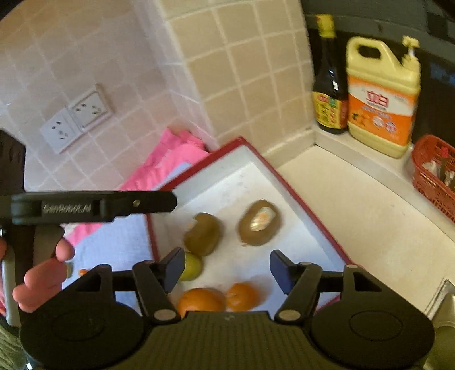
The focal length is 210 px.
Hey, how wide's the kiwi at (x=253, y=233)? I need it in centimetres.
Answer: 5.1
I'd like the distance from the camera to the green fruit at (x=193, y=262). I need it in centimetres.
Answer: 29.9
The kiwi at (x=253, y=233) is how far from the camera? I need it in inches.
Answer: 10.9
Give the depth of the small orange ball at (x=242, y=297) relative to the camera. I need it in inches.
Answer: 9.8
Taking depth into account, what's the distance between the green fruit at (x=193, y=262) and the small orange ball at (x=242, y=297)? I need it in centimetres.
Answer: 9.0
